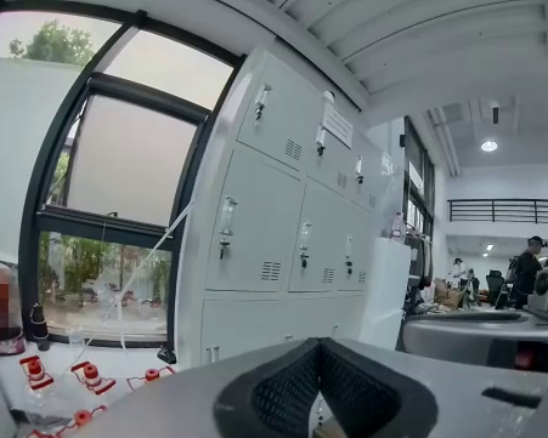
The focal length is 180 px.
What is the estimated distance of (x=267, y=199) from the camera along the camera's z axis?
0.619m

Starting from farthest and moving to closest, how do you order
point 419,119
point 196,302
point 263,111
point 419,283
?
point 419,119 > point 419,283 > point 263,111 > point 196,302

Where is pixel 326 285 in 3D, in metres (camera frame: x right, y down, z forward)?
(0.222, 0.290, 0.735)

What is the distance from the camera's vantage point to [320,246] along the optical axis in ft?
2.386

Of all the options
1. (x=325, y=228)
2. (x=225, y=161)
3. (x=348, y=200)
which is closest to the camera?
(x=225, y=161)

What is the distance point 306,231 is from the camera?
2.283ft

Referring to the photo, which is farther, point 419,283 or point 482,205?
point 482,205

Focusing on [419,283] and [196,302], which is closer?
[196,302]

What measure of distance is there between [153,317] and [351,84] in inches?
104.36

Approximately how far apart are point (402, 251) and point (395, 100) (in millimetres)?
1506

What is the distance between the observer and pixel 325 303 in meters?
0.727

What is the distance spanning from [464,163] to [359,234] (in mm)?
7266

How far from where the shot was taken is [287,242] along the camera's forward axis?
2.122 feet

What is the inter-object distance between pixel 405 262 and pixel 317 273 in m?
0.889

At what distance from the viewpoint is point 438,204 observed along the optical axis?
4.568 m

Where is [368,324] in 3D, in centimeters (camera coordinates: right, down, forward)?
(53.9, 61.5, 85.5)

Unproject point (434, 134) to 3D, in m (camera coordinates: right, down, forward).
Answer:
(4.263, -2.630, 3.799)

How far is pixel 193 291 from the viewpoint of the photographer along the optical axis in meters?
0.479

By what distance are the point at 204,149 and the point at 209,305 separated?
1.024 meters

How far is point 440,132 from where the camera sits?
374.0 centimetres

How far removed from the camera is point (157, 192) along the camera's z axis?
3.740ft

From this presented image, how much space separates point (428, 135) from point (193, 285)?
6016 millimetres

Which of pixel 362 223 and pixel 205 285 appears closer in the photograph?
pixel 205 285
